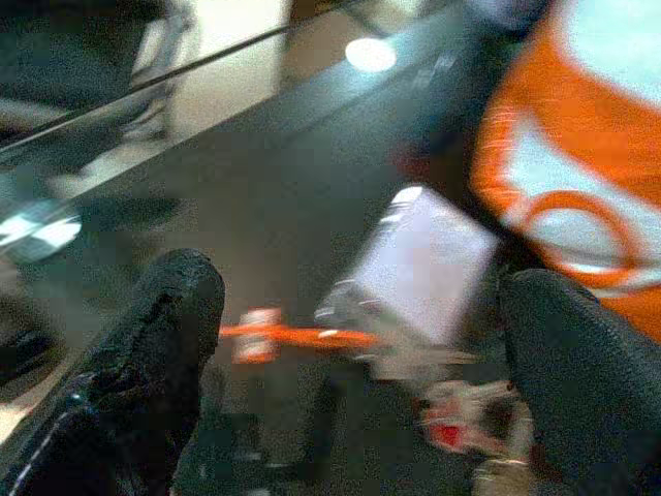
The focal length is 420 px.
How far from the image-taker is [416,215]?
0.204 m

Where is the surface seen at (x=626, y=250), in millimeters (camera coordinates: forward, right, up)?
(195, 139, -4)

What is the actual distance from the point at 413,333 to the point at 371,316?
18mm

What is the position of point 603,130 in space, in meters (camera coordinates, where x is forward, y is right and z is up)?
(0.197, 0.129, 0.053)

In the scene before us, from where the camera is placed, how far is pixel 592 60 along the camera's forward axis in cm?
19.7

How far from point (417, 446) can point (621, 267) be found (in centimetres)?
13.2

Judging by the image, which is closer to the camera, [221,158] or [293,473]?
[293,473]

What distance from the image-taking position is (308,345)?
0.169 m

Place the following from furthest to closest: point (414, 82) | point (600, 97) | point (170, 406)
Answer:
point (414, 82), point (600, 97), point (170, 406)

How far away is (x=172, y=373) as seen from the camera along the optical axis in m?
0.069

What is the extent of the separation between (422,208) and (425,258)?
0.030 metres

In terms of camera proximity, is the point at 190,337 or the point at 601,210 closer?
the point at 190,337

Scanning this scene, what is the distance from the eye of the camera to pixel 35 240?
174 millimetres

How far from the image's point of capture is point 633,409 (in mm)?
61

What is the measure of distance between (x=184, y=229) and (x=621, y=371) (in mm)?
168

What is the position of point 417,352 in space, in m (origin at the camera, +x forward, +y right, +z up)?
(0.167, 0.035, -0.044)

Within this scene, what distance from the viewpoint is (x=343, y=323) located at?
174 mm

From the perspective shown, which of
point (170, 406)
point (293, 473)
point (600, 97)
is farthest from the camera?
point (600, 97)

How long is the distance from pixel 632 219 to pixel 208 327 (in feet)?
0.642

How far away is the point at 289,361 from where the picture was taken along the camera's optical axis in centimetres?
16.5

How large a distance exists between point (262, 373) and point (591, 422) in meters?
0.118

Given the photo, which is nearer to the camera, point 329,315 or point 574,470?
point 574,470

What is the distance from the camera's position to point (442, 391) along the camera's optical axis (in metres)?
0.162
